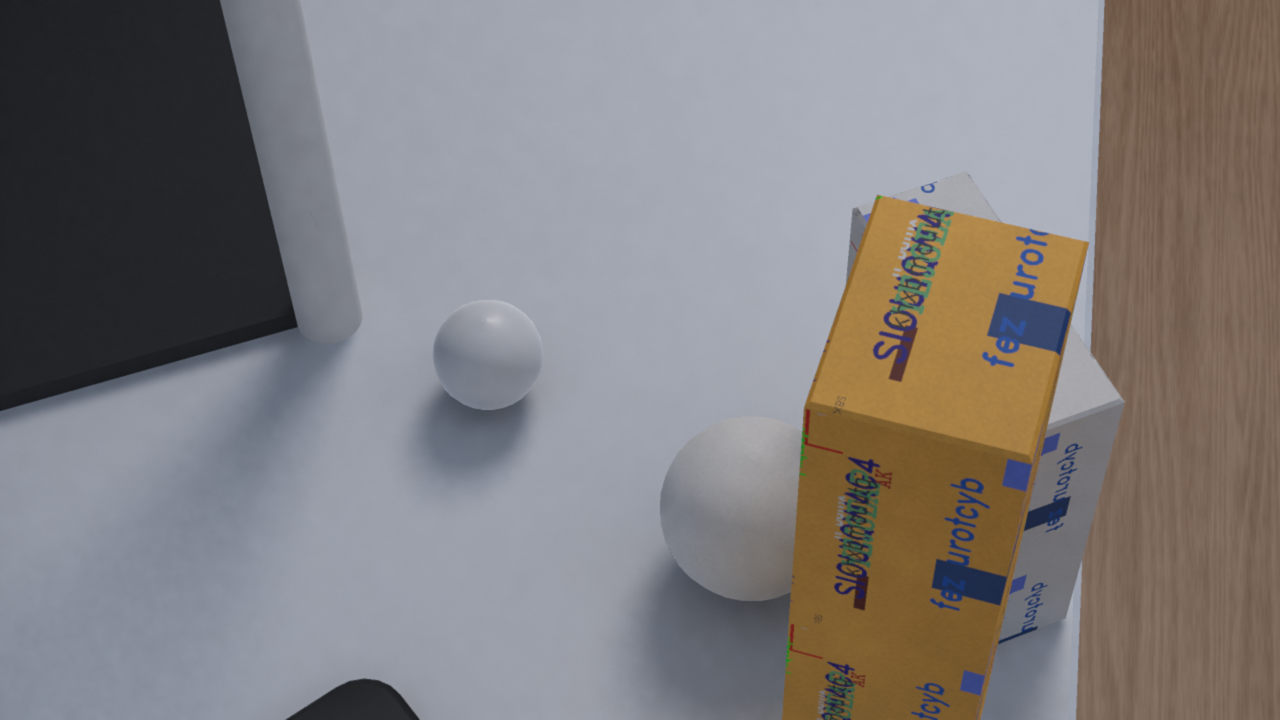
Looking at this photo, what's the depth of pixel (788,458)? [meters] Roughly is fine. 0.48
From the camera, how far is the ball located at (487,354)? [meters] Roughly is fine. 0.52
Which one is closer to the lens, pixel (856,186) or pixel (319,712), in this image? pixel (319,712)
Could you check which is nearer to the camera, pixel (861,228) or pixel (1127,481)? pixel (861,228)
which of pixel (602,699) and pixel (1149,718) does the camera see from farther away pixel (1149,718)
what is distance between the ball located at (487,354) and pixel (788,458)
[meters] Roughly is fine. 0.08
